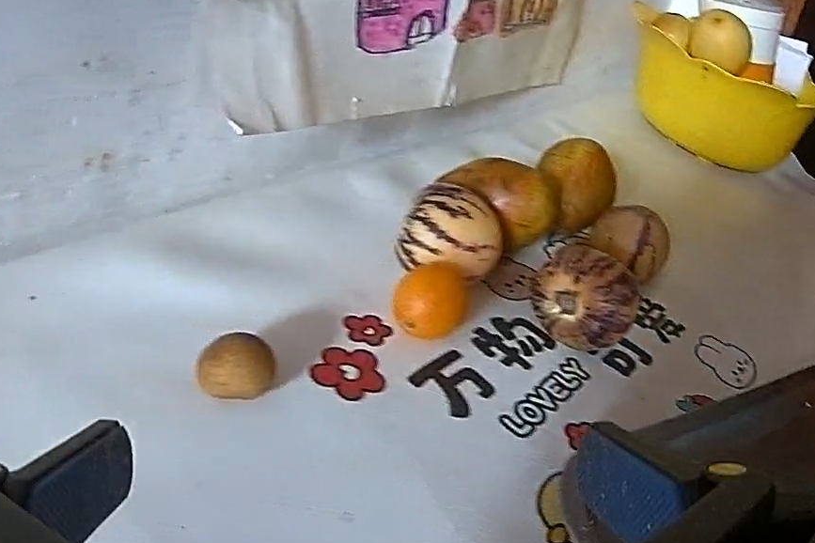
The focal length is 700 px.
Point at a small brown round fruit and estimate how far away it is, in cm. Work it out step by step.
Position in the image: (235, 368)
Opposite edges: (196, 365), (275, 365)
Size in the image = 275 - 196 = 79 px
Real size ≈ 3.0 cm
Depth = focal length × real size / size in the image = 700 × 3.0 / 79 = 26.6 cm
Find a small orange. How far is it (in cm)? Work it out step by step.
Position in the image: (429, 304)
Opposite edges: (392, 300), (467, 300)
Size in the image = 467 - 392 = 75 px
Real size ≈ 3.4 cm
Depth = focal length × real size / size in the image = 700 × 3.4 / 75 = 31.7 cm
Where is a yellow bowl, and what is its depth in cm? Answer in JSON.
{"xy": [731, 122], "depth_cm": 52.7}
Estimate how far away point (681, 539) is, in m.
0.07
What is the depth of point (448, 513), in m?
0.24
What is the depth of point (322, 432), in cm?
26.4
